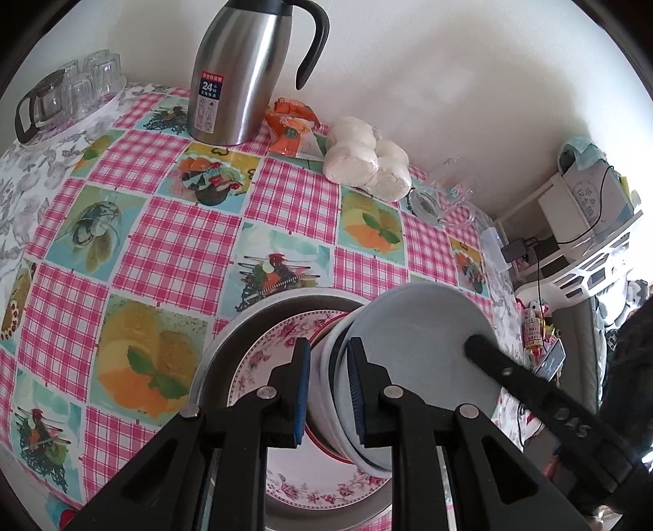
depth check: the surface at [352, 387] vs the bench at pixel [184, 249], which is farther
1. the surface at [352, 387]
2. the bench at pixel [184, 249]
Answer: 2
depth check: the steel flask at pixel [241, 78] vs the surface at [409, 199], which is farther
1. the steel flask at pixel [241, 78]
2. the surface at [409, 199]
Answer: 2
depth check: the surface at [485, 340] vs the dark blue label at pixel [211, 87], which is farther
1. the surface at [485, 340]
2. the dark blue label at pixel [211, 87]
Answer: 2
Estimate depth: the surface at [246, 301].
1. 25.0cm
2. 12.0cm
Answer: 1
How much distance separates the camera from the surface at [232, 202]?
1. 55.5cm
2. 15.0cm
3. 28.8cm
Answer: 3
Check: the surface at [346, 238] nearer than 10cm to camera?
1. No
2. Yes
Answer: 1
